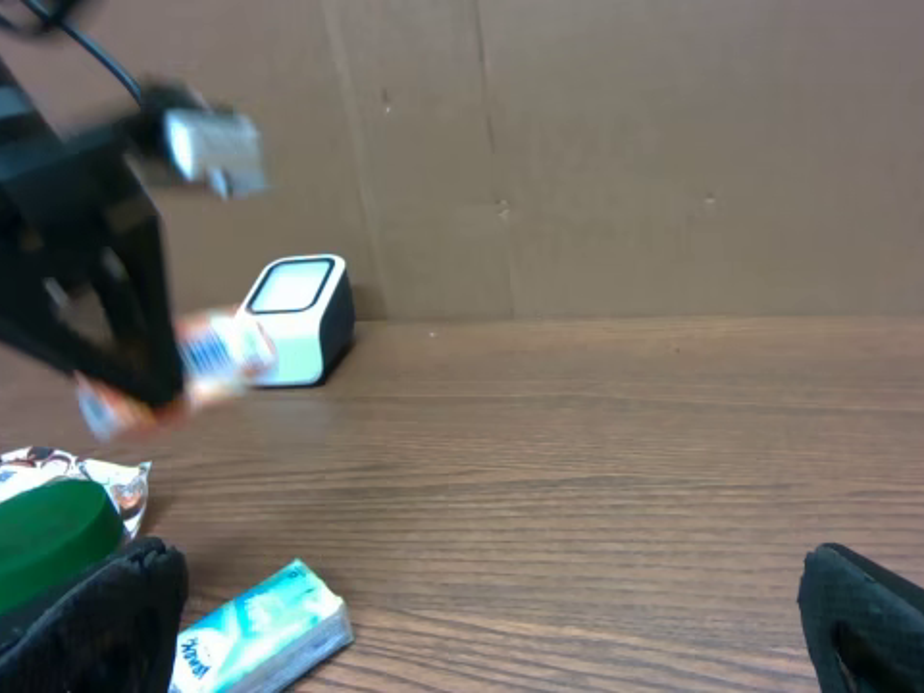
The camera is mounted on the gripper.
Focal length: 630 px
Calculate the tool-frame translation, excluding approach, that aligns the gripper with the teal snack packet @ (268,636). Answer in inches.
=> The alignment correction needed for the teal snack packet @ (268,636) in the tool frame is 4 in to the left and 7 in down.
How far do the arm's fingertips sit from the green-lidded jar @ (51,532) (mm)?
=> Straight-line range from the fingertips to the green-lidded jar @ (51,532): 284 mm.
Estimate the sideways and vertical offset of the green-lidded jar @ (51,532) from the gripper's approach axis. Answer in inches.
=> To line the gripper up with the green-lidded jar @ (51,532) in its own frame, it should move 8 in to the left and 5 in down.
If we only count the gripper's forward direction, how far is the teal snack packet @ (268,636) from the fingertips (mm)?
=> The forward offset of the teal snack packet @ (268,636) from the gripper's fingertips along the gripper's pointing direction is 132 mm.
